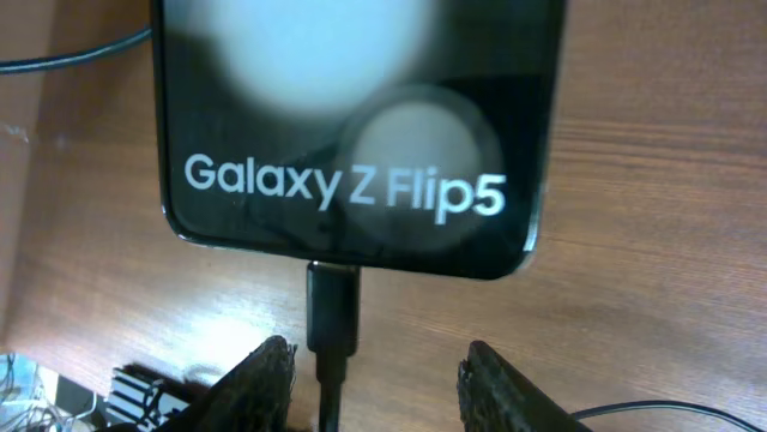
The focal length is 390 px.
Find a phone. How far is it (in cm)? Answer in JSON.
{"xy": [355, 109], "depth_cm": 6.6}
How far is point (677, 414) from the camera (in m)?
0.290
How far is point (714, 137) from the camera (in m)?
0.295
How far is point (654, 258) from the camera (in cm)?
30.4
